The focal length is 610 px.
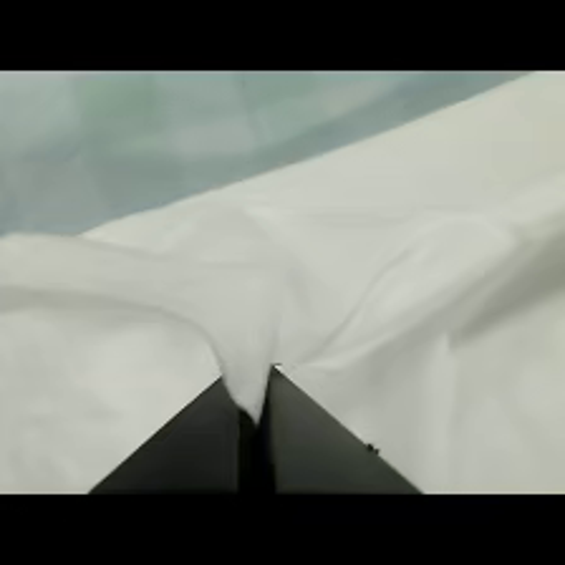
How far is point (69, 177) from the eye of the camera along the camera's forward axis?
0.275m

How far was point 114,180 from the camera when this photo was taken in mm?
277

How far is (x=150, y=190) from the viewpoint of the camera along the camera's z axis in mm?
279

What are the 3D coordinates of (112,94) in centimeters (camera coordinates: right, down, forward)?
(-7.0, -9.2, 28.2)

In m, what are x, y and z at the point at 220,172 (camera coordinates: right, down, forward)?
(-0.020, -0.056, 0.284)

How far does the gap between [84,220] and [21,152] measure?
0.042 metres

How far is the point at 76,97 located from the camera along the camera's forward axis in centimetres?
27.9

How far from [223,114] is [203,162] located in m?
0.026

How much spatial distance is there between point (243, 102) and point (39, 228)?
4.40 inches

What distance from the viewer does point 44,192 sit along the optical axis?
272 mm

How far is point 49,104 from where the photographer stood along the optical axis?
0.907 ft

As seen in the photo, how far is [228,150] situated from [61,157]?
76 mm

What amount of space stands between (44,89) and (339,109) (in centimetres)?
13.9

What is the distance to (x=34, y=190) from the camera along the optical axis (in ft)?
0.892

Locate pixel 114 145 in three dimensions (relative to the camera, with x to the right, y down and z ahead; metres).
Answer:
(-0.068, -0.068, 0.279)

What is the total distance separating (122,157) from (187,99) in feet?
0.138

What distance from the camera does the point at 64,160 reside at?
27.5 cm

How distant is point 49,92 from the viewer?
277 mm
